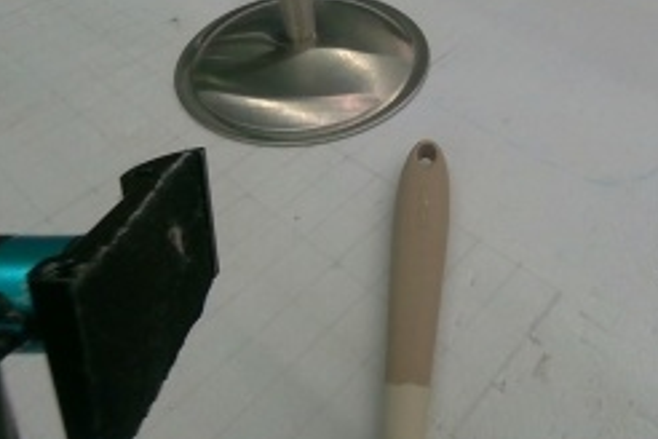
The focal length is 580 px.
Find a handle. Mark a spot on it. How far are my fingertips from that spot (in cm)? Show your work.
Where the fingertips would meet: at (425, 191), depth ≈ 11.2 cm
Handle: at (413, 279), depth ≈ 22.0 cm
Forward = object depth - fingertip depth = 22.0 - 11.2 = 10.8 cm
Right of the fingertips ≈ 0.4 cm
Down from the fingertips ≈ 4.0 cm
Straight-line distance = √(forward² + right² + down²) = √(10.8² + 0.4² + 4.0²) = 11.5 cm
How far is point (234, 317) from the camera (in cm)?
22.7
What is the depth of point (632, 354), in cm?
21.0
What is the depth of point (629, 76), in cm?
32.2
